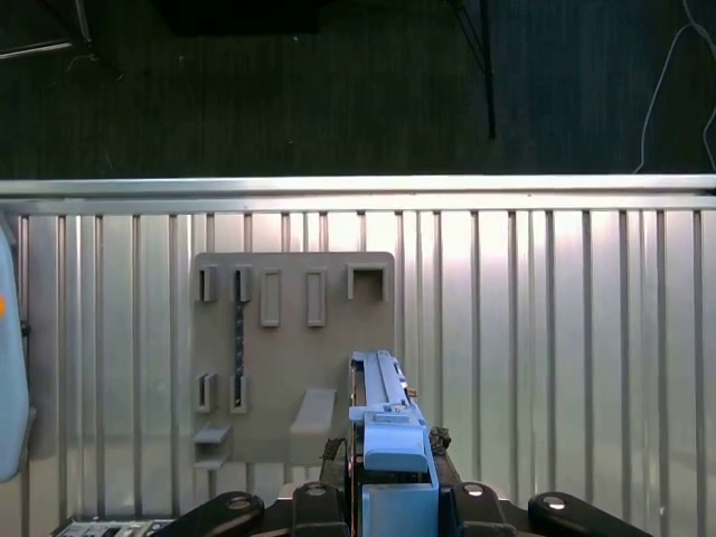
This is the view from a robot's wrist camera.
The range offset of point x=265, y=78 beyond the disk located at x=386, y=430 is 115.4 cm.
Depth-wise, point x=468, y=41 exceeds point x=495, y=227 by 82.4 cm.
The depth of point x=239, y=91 is 128.6 cm.
The direct distance between point x=209, y=389 and the disk located at x=386, y=430 works out to 34.6 cm.
Relative to the camera, point x=101, y=149 sits at a depth of 128.1 cm.
Relative to the camera, point x=278, y=311 sits at a depth of 44.8 cm.
The distance from the camera to point x=209, y=389 is 43.5 cm.
